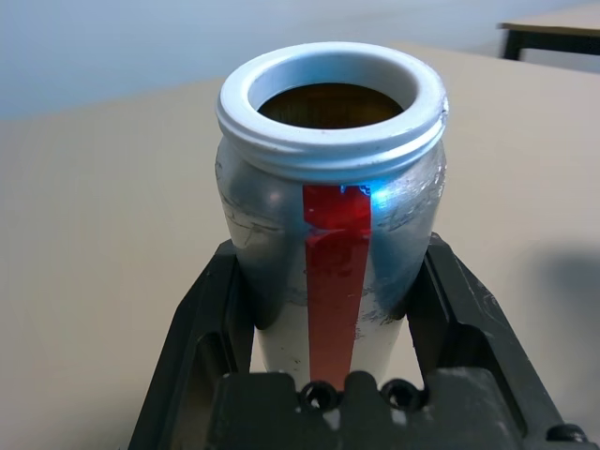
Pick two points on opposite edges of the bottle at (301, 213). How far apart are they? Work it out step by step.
True size ≈ 4.7 cm
Opposite edges: (224, 210), (433, 219)
Apparent size = √((433 − 224)² + (219 − 210)²) = 209 px
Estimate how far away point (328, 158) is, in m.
0.07
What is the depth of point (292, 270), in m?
0.08
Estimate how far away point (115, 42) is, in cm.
60.7
